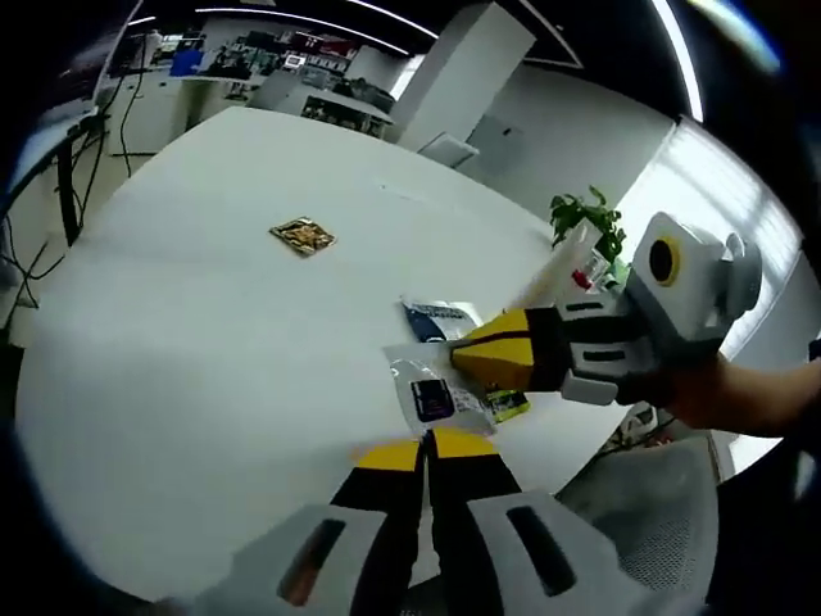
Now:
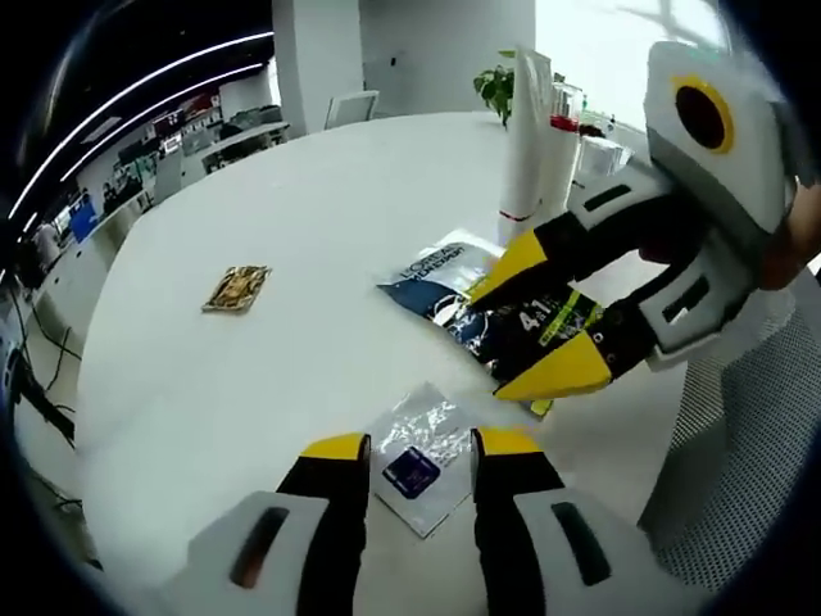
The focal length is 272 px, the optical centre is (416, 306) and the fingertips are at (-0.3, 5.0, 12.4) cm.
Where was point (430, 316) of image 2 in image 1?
[422, 341]
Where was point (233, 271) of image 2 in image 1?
[306, 221]
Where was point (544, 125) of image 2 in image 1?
[567, 273]
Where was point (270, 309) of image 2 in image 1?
[322, 269]
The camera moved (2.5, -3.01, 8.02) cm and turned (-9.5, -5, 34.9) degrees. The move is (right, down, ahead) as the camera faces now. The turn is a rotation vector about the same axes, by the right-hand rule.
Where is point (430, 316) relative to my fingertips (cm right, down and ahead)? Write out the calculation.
Same point in image 1: (422, 341)
Lens distortion: small
Corrected for the turn = (422, 341) rotated by (9.5, 5, -34.9) degrees = (450, 282)
Parallax in y = 282 - 316 = -34 px
Pixels from centre = 282 - 306 = -24 px
Depth = (focal length × move down - pixels from centre × move ahead) / parallax = (272 × (-3.01) - (-24) × 8.02) / (-34) = (-818.72 - (-192.48)) / (-34) = -626.24 / (-34) = 18.4 cm
Right of the camera = (x - centre x) × depth / focal length = (430 - 416) × 18.4 / 272 = 0.9 cm
Down from the camera = (y - centre y) × depth / focal length = (316 - 306) × 18.4 / 272 = 0.7 cm
From the fingertips = (right, down, depth) - fingertips = (0.9, 0.7, 18.4) - (-0.3, 5.0, 12.4) = (1.2, -4.3, 6.0) cm
Between the fingers? no
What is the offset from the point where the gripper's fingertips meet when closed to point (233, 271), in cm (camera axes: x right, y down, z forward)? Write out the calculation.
Same point in image 1: (306, 221)
Lens distortion: too large to triangulate
Depth ≈ 24.0 cm
Right of the camera ≈ -19.5 cm
Down from the camera ≈ -3.8 cm
From the fingertips = (right, down, depth) - fingertips = (-19.5, -3.8, 24.0) - (-0.3, 5.0, 12.4) = (-19.2, -8.8, 11.6) cm
Between the fingers? no
